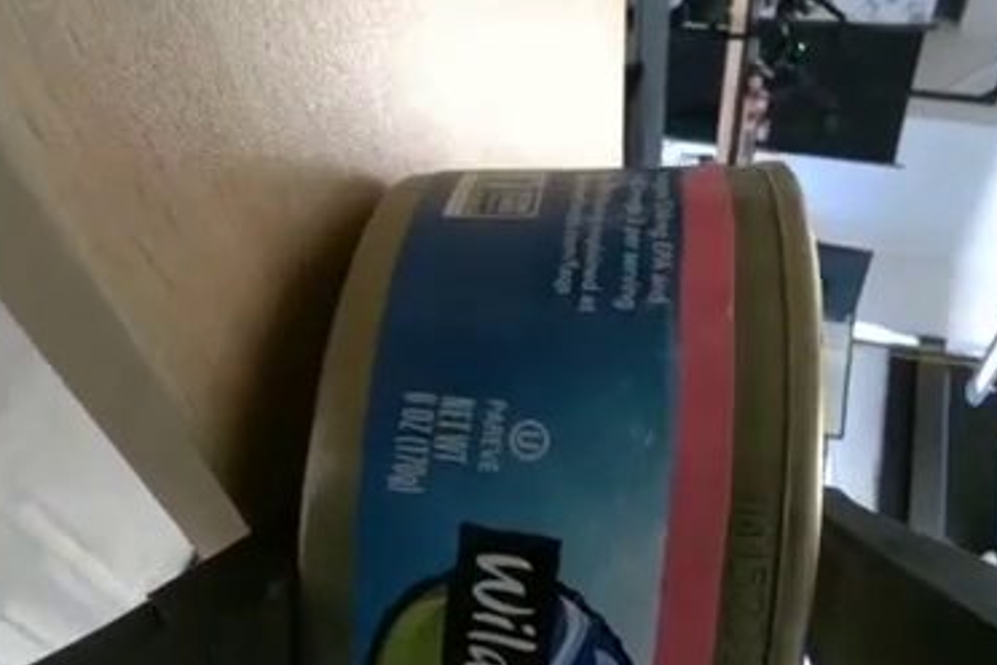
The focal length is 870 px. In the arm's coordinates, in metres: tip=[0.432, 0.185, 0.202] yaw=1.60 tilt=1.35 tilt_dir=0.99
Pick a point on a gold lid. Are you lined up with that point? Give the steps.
Gold lid: at (797, 561)
Going straight down, the gripper lands: left of the picture
Gap right in the picture ≈ -0.011 m, ignoring height (the point only appears right of the landing spot because of the viewpoint)
Gap up in the picture ≈ 0.028 m
Picture right, in the arm's axes = (cos(yaw), sin(yaw)) = (cos(1.60), sin(1.60)) = (-0.029, 1.000)
Picture up, in the arm's axes = (-sin(yaw), cos(yaw)) = (-1.000, -0.029)
Move = gap right * picture right + gap up * picture up = -0.011 * (-0.029, 1.000) + 0.028 * (-1.000, -0.029) = (-0.028, -0.012) m
Target = tip + move = (0.432, 0.185) + (-0.028, -0.012) = (0.404, 0.173) m
Distance to move = sqrt((-0.028)^2 + (-0.012)^2) = 0.030 m
Lined up (within 0.02 m)? 0.030 >= 0.02, so no
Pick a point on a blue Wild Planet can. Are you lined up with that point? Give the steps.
Blue Wild Planet can: at (556, 510)
Going straight down, the gripper lands: left of the picture
Gap right in the picture ≈ -0.012 m, ignoring height (the point only appears right of the landing spot because of the viewpoint)
Gap up in the picture ≈ 0.028 m
Picture right, in the arm's axes = (cos(yaw), sin(yaw)) = (cos(1.60), sin(1.60)) = (-0.029, 1.000)
Picture up, in the arm's axes = (-sin(yaw), cos(yaw)) = (-1.000, -0.029)
Move = gap right * picture right + gap up * picture up = -0.012 * (-0.029, 1.000) + 0.028 * (-1.000, -0.029) = (-0.028, -0.013) m
Target = tip + move = (0.432, 0.185) + (-0.028, -0.013) = (0.404, 0.172) m
Distance to move = sqrt((-0.028)^2 + (-0.013)^2) = 0.031 m
Lined up (within 0.02 m)? 0.031 >= 0.02, so no
